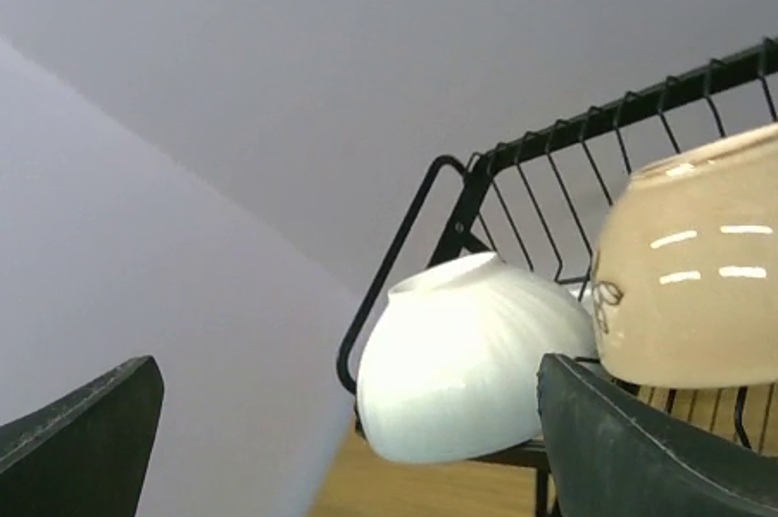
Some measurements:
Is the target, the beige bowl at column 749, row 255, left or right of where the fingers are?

Right.

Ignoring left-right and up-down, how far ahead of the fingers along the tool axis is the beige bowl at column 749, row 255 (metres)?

About 0.051 metres.

